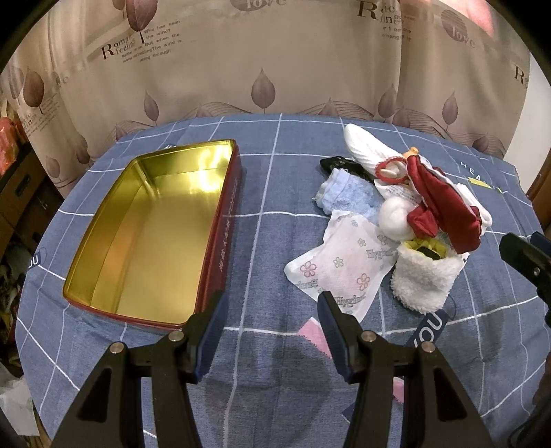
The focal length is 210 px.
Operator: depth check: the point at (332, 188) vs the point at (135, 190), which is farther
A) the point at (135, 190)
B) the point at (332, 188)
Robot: A
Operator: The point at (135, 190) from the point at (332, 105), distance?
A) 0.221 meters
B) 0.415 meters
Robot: B
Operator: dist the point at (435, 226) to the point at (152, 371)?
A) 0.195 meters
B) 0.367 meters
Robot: A
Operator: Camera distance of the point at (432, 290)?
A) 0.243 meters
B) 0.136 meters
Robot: B
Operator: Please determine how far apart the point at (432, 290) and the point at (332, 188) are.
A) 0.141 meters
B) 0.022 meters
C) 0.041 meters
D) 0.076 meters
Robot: A
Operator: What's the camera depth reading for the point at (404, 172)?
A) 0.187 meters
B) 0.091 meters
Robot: A
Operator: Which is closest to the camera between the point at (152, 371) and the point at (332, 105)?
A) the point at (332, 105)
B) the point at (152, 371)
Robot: B
